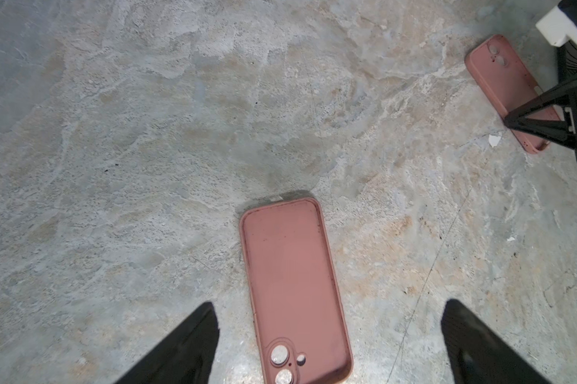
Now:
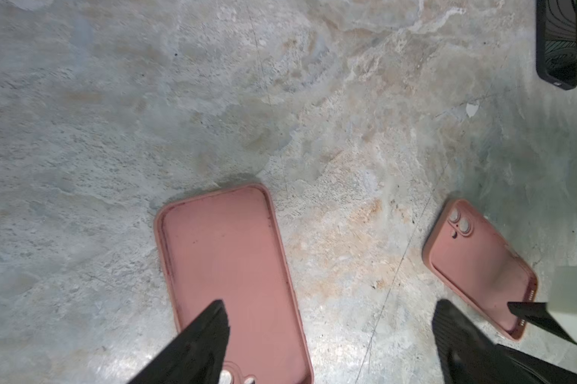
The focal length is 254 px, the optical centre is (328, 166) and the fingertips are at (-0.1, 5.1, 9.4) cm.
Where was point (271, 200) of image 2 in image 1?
[321, 211]
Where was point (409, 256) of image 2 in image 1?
[437, 267]
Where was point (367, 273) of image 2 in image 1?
[399, 279]
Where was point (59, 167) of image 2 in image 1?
[181, 180]
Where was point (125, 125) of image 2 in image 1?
[222, 153]
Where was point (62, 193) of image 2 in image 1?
[181, 199]
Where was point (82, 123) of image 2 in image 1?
[196, 151]
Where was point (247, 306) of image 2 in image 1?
[302, 295]
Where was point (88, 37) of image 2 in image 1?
[202, 94]
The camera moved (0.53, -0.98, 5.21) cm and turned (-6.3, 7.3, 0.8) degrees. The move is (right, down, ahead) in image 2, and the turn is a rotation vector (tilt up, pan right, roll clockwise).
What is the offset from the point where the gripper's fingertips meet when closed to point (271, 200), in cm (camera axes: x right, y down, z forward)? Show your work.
Match in image 1: (321, 211)
Lens distortion: small
With the camera's turn undone = (321, 211) rotated by (6.3, -7.3, -0.8) degrees = (289, 183)
Disparity in x = 289 − 271 = 18 px
Pixels from centre = 289 − 328 = -39 px
Depth = (focal length × move right − pixels from centre × move ahead) ÷ disparity = (254 × 0.53 − (-39) × 5.21) ÷ 18 = (134.62 − (-203.19)) ÷ 18 = 337.81 ÷ 18 = 18.8 cm
Right of the camera ≈ -4.2 cm
Down from the camera ≈ 2.3 cm
From the fingertips = (right, down, depth) − fingertips = (-4.2, 2.3, 18.8) − (-0.1, 5.1, 9.4) = (-4.1, -2.8, 9.4) cm
Between the fingers? no
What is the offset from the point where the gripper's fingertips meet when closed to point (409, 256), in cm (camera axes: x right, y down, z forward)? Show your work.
Match in image 1: (437, 267)
Lens distortion: small
With the camera's turn undone = (437, 267) rotated by (6.3, -7.3, -0.8) degrees = (398, 231)
Disparity in y = 231 − 256 = -25 px
Pixels from centre = 231 − 166 = 65 px
Depth = (focal length × move down − pixels from centre × move ahead) ÷ disparity = (254 × (-0.98) − 65 × 5.21) ÷ (-25) = (-248.92 − 338.65) ÷ (-25) = -587.57 ÷ (-25) = 23.5 cm
Right of the camera ≈ 7.5 cm
Down from the camera ≈ 7.7 cm
From the fingertips = (right, down, depth) − fingertips = (7.5, 7.7, 23.5) − (-0.1, 5.1, 9.4) = (7.6, 2.6, 14.1) cm
Between the fingers? no
